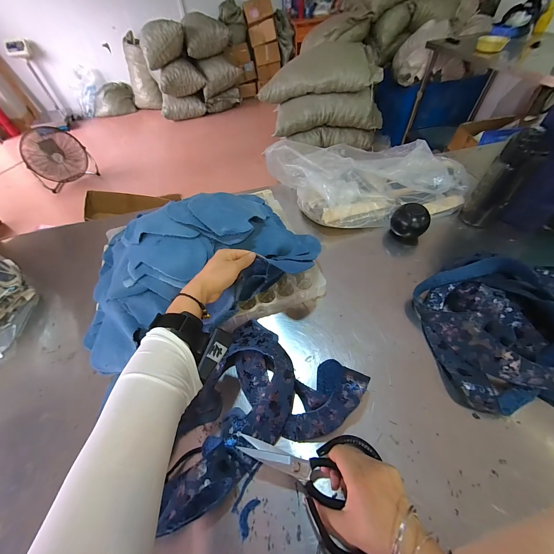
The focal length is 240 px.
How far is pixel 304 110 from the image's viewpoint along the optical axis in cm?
219.4

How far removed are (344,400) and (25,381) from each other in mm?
746

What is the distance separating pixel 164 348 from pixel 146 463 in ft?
0.328

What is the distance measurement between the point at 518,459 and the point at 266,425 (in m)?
0.347

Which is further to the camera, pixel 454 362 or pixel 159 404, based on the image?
pixel 454 362

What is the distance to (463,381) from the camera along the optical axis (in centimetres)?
37.6

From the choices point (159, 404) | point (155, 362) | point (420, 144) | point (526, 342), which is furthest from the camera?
point (420, 144)

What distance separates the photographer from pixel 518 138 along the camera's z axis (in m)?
0.494

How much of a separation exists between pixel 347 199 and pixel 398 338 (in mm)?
345

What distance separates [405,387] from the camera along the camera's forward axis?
0.392 meters

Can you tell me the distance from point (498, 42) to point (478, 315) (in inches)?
99.85

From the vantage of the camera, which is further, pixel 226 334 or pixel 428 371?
pixel 428 371

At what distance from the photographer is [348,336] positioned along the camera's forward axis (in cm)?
45.3

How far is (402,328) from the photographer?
462 mm

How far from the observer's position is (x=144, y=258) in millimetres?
421

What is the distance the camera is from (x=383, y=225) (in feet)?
2.036

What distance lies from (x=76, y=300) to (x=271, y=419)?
63.7 centimetres

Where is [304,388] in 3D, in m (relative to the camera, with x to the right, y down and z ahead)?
(0.042, 0.170, 0.372)

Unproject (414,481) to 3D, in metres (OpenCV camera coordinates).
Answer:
(0.182, 0.271, 0.323)

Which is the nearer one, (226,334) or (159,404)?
(159,404)

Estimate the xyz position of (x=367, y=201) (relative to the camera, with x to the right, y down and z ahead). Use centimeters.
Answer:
(23.2, -19.4, 62.5)

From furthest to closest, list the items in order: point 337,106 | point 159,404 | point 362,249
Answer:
point 337,106, point 362,249, point 159,404

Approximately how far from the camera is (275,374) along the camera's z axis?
37.3 cm
